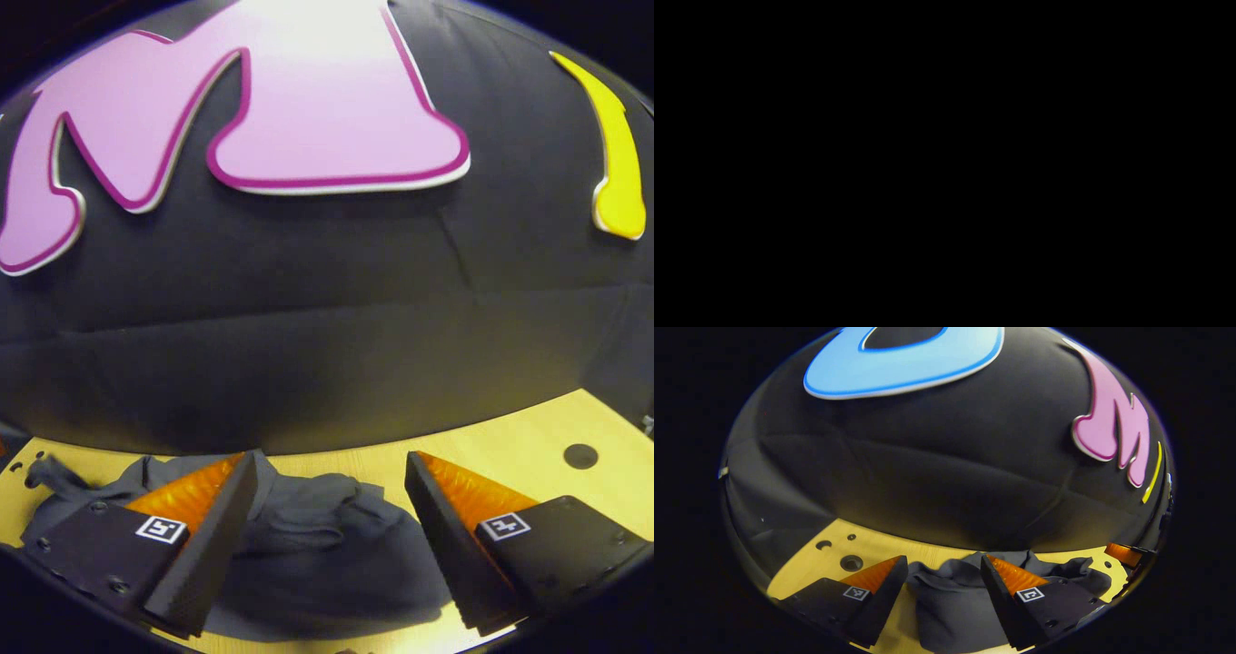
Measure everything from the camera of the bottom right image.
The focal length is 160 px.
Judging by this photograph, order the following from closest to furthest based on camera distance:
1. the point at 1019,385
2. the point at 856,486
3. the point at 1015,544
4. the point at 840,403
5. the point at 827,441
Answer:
1. the point at 1019,385
2. the point at 840,403
3. the point at 827,441
4. the point at 856,486
5. the point at 1015,544

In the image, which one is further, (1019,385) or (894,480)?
(894,480)

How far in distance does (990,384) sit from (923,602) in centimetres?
37.5

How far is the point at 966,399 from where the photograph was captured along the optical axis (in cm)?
13.7

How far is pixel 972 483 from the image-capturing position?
0.206m

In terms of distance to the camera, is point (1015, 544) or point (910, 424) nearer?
point (910, 424)

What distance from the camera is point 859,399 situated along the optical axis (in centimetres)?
13.8

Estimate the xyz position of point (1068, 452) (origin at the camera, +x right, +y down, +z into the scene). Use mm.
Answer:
(169, -58, 153)

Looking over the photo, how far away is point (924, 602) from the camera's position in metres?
0.199

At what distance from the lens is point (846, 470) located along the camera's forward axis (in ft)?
0.718

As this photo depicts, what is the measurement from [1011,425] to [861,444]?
19.9cm

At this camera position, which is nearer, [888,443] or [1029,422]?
[1029,422]

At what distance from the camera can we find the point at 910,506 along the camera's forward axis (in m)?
0.255

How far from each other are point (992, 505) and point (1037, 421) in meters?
0.152

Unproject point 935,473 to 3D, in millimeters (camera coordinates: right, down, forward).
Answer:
(-12, -26, 203)

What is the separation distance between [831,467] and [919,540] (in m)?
0.264

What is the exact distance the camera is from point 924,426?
16.2 cm

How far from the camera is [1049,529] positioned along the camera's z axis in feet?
0.837

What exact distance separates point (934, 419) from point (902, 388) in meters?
0.059

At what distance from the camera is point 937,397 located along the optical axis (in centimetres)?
13.9

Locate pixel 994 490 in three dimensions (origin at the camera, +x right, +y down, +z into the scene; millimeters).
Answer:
(70, 0, 209)

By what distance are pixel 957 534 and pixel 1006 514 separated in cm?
10.9

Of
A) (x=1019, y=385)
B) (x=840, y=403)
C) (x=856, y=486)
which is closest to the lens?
(x=1019, y=385)
